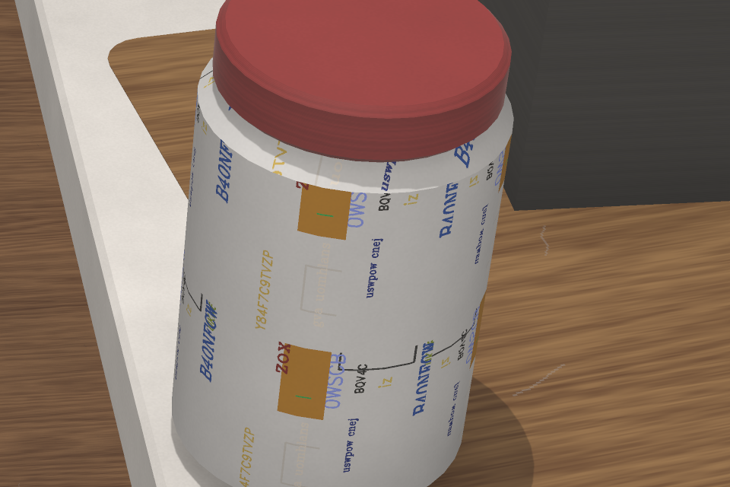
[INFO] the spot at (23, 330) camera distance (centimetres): 178
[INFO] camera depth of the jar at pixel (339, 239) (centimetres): 61
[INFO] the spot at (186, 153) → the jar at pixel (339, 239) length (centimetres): 18
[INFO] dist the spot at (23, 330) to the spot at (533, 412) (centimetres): 110
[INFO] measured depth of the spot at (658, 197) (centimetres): 79
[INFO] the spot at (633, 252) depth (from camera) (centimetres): 77
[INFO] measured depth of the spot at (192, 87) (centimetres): 82
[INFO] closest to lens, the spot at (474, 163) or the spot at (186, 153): spot at (474, 163)
